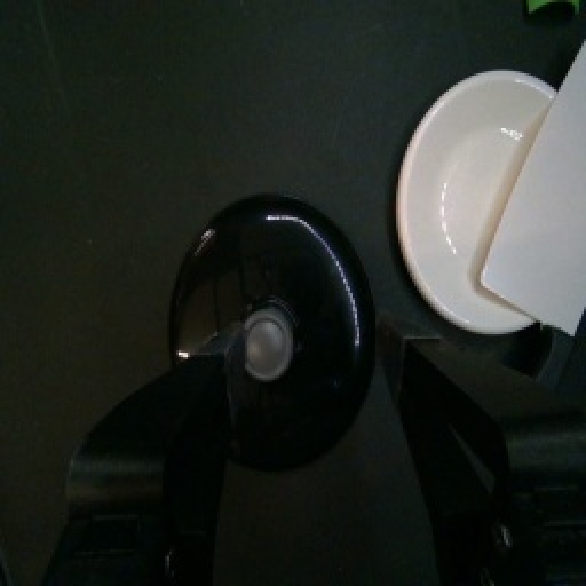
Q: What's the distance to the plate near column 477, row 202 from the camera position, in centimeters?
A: About 19.1 centimeters from the camera.
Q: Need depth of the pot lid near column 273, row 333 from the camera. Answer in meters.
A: I'd estimate 0.173 meters.
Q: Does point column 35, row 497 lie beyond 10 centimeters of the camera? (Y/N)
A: Y
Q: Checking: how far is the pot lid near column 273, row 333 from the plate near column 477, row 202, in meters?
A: roughly 0.121 meters
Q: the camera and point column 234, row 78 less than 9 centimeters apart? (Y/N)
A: N
